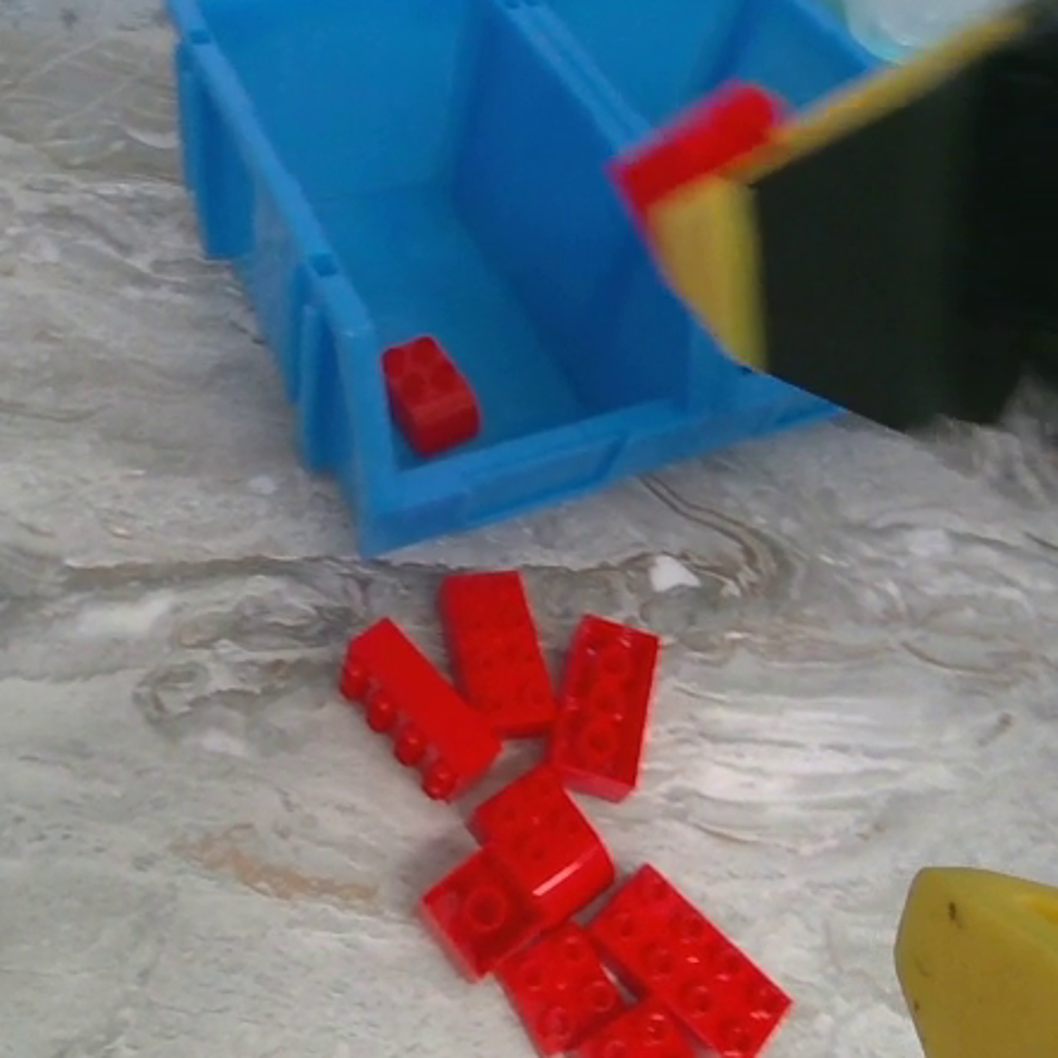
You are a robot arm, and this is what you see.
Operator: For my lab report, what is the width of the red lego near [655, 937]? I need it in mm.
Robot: About 31 mm.
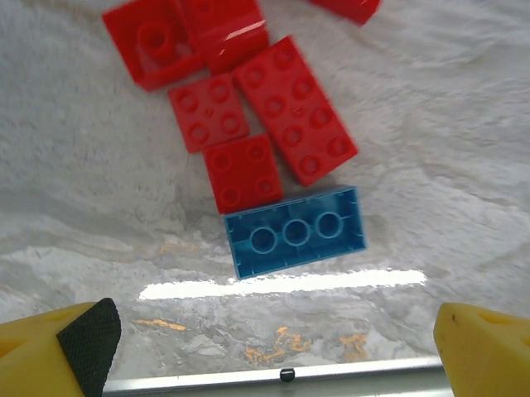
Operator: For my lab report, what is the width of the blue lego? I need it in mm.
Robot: About 31 mm.
